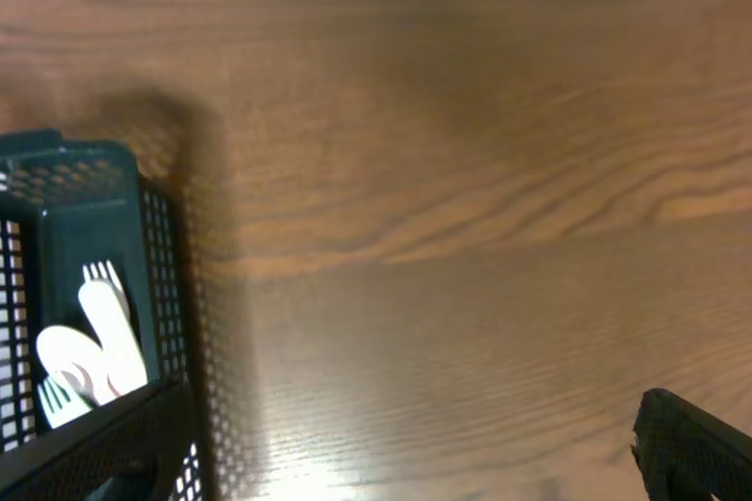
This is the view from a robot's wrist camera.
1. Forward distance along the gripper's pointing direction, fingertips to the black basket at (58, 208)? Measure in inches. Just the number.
10.0
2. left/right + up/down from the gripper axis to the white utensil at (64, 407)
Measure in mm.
233 to the left and 156 down
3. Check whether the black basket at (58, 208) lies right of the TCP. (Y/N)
N.
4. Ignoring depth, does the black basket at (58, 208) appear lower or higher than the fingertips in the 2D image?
Higher.
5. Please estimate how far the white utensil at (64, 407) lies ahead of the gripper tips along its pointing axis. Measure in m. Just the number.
0.166
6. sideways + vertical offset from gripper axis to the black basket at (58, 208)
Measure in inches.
10.4 to the left and 1.8 down
